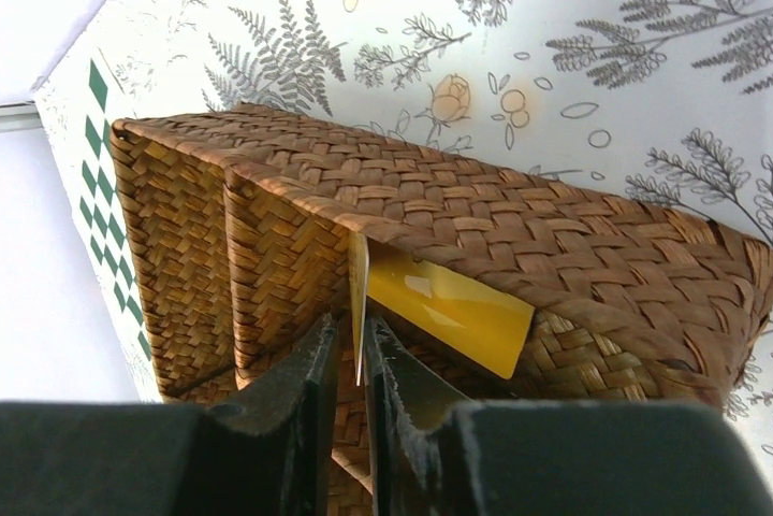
Measured only along the gripper's pointing direction, how far away from the fingertips is the flowery table cover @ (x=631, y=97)? I need it in cm. A rough figure will do. Digits only. 4
Which way to the flowery table cover from the tool tip, left or right? right
left or right to line up w/ the brown woven wicker basket @ (x=635, y=300)? right
